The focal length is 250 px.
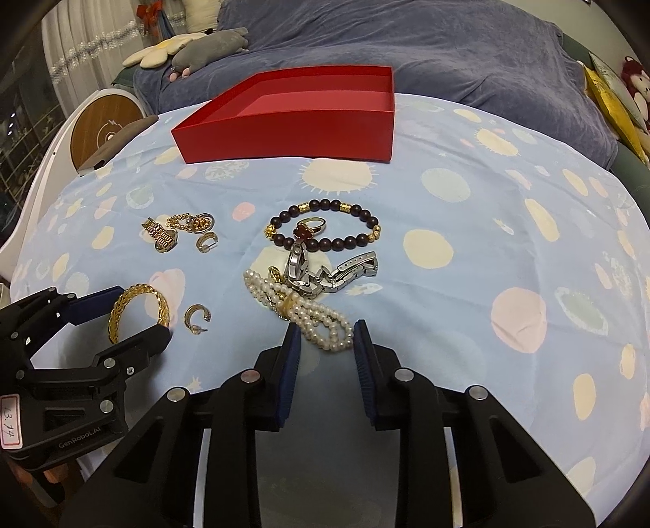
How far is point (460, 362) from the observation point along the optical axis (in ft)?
0.360

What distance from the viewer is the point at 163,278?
156 mm

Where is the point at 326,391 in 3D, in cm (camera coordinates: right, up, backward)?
(0.1, -6.1, -10.9)

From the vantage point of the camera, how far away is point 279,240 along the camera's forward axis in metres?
0.163

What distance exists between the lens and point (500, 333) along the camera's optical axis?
0.376ft

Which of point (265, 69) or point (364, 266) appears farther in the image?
point (265, 69)

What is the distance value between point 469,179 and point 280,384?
8.83 inches

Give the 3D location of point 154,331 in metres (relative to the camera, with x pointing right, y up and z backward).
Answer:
(-0.099, -0.039, -0.117)

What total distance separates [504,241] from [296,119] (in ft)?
0.645

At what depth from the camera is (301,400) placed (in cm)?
10.7

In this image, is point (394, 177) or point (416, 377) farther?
point (394, 177)

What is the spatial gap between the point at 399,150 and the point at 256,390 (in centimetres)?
23.9

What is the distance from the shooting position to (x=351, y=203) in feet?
0.597

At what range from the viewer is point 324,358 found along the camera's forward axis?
4.70 inches

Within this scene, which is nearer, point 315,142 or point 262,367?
point 262,367

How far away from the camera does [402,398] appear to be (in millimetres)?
69

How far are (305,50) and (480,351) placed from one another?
1.158 m
